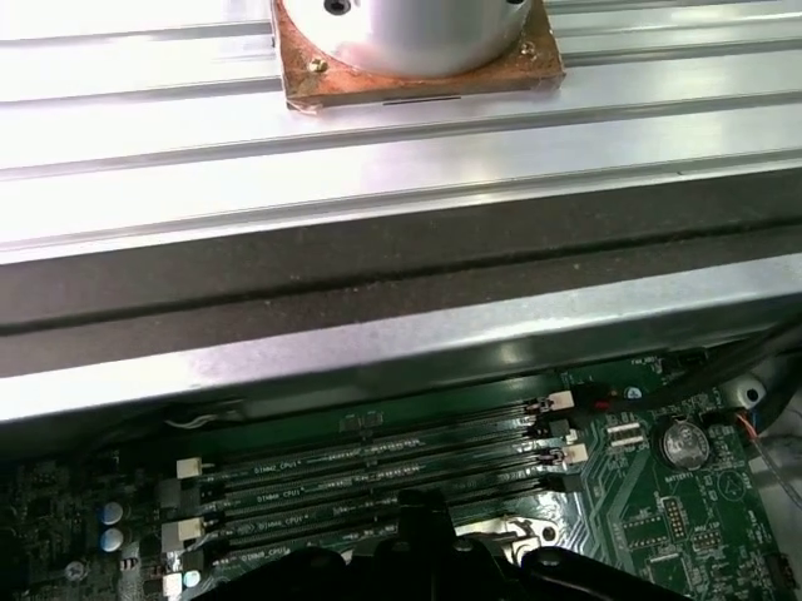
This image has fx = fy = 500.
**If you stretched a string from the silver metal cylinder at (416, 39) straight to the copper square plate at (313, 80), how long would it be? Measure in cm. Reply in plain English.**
My estimate is 5.8 centimetres.

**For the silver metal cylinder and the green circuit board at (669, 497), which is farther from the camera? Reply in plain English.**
The more distant is the silver metal cylinder.

